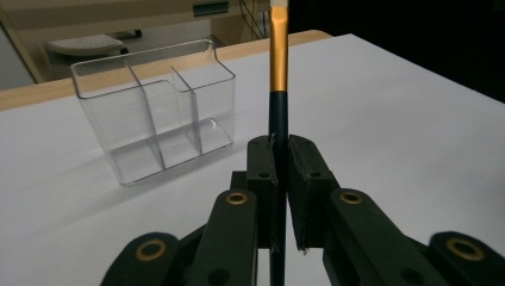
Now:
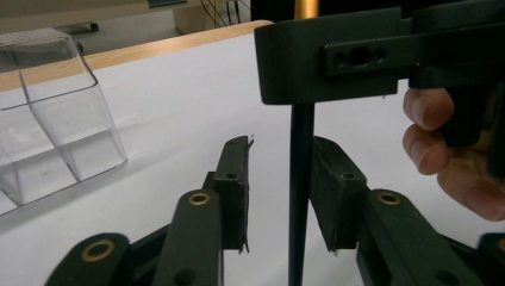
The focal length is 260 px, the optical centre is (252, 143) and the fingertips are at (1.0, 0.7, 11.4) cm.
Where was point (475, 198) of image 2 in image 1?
out of view
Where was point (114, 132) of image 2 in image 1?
[231, 116]
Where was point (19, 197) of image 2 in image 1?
[162, 162]
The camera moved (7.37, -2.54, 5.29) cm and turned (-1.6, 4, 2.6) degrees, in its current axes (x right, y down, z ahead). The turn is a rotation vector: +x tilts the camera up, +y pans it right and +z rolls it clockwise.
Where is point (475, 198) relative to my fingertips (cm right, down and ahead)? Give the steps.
In image 1: out of view, so can't triangulate
Depth: about 11.1 cm
Right of the camera: about 9.7 cm
Down from the camera: about 2.4 cm
From the fingertips = (right, down, depth) - fingertips = (9.7, 2.4, 11.1) - (1.0, 0.7, 11.4) = (8.7, 1.7, -0.3) cm
Would closing now pinch that exact spot? no
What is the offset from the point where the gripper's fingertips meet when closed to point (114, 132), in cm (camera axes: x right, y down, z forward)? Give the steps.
In image 1: (231, 116)
Lens distortion: small
Corrected for the turn = (231, 116) rotated by (1.6, -4, -2.6) degrees = (211, 110)
Shift in x = 211 - 114 = 97 px
Pixels from centre = 211 - 252 = -41 px
Depth = (focal length * move right - pixels from centre * move ahead) / shift = (260 * 7.37 - (-41) * 5.29) / 97 = (1916.2 - (-216.89)) / 97 = 2133.09 / 97 = 22.0 cm
Right of the camera = (x - centre x) * depth / focal length = (114 - 252) * 22.0 / 260 = -11.7 cm
Down from the camera = (y - centre y) * depth / focal length = (132 - 143) * 22.0 / 260 = -0.9 cm
From the fingertips = (right, down, depth) - fingertips = (-11.7, -0.9, 22.0) - (1.0, 0.7, 11.4) = (-12.7, -1.6, 10.6) cm
Would closing now pinch that exact spot? no
